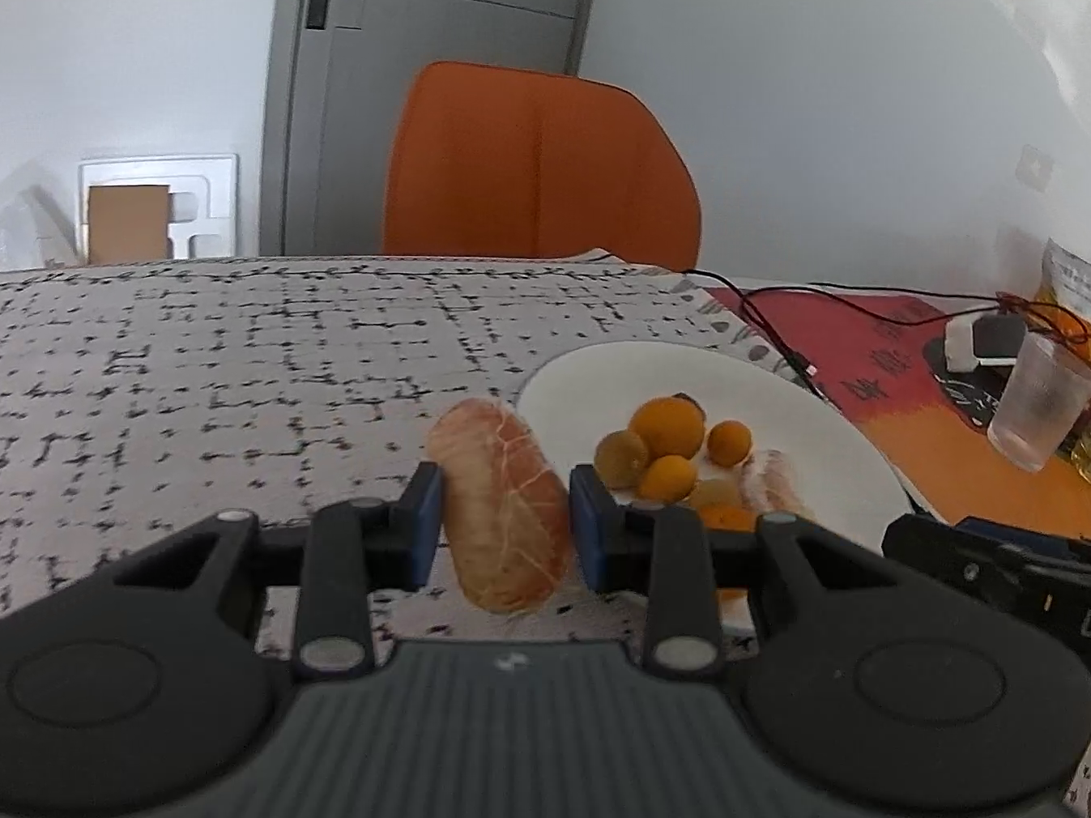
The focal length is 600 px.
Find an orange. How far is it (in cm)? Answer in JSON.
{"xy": [671, 424], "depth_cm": 28.6}
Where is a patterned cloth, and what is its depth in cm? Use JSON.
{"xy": [59, 421], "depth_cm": 24.4}
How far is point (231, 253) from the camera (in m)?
1.561
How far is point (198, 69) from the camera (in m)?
1.320
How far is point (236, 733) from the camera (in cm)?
4.4
